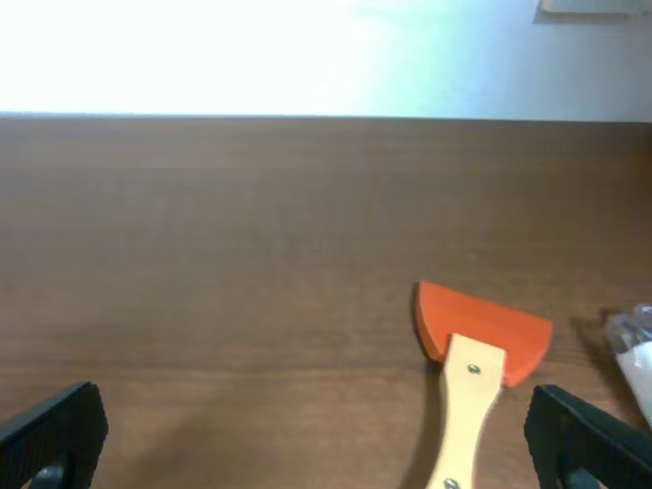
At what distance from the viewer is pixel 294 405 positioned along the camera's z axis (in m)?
0.267

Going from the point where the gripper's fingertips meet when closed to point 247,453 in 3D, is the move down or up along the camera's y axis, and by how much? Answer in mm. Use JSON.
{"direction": "down", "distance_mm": 81}

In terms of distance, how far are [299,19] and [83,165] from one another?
306mm

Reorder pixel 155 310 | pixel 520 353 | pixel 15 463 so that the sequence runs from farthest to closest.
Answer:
pixel 155 310 > pixel 520 353 > pixel 15 463

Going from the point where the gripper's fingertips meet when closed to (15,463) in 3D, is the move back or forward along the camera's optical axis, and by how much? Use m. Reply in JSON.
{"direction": "back", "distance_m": 0.029}

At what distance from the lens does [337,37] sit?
55.2 cm

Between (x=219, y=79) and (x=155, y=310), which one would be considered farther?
(x=219, y=79)

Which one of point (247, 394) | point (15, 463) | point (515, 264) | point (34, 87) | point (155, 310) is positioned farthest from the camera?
point (34, 87)

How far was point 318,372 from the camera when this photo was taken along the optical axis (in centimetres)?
28.6

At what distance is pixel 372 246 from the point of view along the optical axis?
0.393m

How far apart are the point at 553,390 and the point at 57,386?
281mm

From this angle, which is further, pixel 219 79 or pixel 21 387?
pixel 219 79

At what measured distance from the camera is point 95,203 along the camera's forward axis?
0.420 m

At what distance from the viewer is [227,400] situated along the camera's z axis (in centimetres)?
26.7

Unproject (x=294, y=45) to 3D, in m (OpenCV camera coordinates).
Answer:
(-0.040, -0.251, 0.553)

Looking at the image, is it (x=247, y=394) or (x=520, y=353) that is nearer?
(x=247, y=394)

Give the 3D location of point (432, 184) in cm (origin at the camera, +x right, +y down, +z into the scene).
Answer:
(11.6, -6.6, 48.6)

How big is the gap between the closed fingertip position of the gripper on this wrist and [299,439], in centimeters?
17.4

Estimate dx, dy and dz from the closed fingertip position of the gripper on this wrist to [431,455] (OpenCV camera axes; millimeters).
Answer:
(62, 84, 154)

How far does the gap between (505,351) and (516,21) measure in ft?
1.509

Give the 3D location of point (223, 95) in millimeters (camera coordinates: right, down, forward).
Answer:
(-137, -199, 583)

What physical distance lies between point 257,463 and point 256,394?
0.140ft

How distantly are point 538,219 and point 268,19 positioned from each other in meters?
0.385

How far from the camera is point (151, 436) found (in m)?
0.245

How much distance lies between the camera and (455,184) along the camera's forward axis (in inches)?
19.26

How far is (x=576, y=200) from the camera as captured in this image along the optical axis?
0.478m

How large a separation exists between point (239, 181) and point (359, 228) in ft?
0.475
